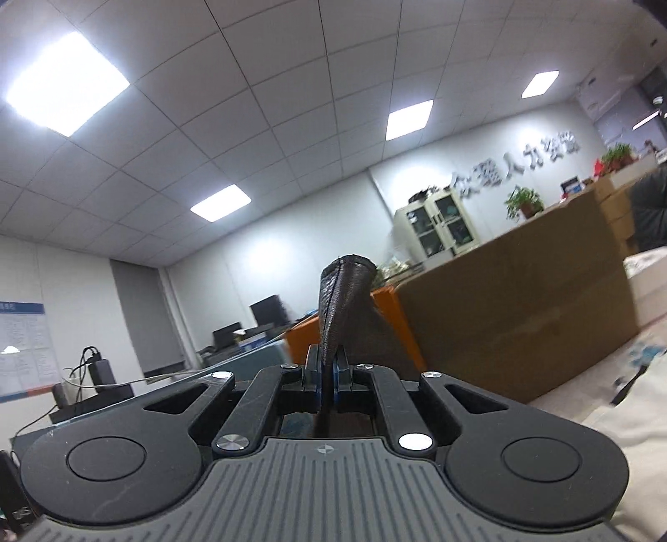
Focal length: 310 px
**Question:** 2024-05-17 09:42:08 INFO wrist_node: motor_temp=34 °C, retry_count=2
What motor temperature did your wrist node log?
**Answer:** The logged motor temperature was 34 °C.

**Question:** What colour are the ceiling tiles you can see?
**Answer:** The ceiling tiles are white or pale grey.

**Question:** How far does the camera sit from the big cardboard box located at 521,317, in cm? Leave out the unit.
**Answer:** 42

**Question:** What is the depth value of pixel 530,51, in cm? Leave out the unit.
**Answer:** 213

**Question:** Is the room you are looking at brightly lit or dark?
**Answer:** The room is brightly lit, with glowing panels in the ceiling.

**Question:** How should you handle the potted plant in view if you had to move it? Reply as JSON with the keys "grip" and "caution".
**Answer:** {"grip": "hold it by the pot, not the leaves", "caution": "keep it upright and move slowly so that nothing spills"}

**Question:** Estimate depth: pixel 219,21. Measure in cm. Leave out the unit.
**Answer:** 120

